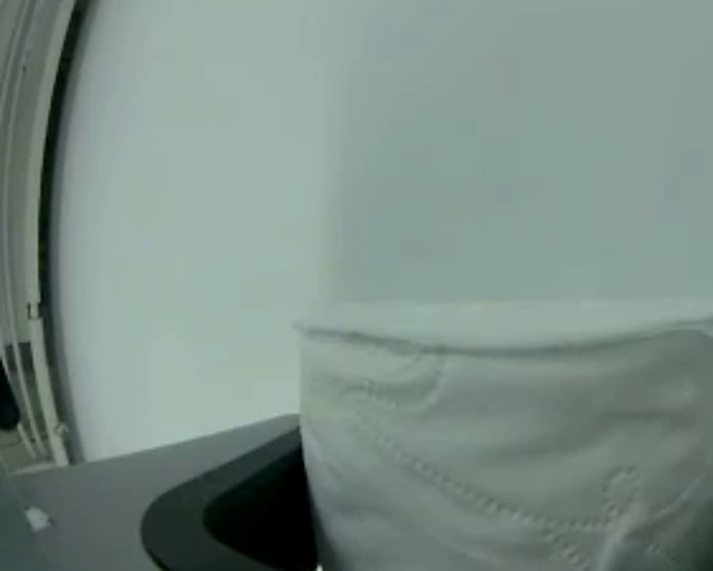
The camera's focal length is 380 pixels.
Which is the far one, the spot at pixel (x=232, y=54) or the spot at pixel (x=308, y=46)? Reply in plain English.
The spot at pixel (x=232, y=54), I'd say.
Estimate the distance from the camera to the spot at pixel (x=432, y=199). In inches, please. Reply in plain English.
Looks like 8.7 in.
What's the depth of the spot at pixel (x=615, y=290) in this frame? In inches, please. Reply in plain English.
Depth: 6.4 in.
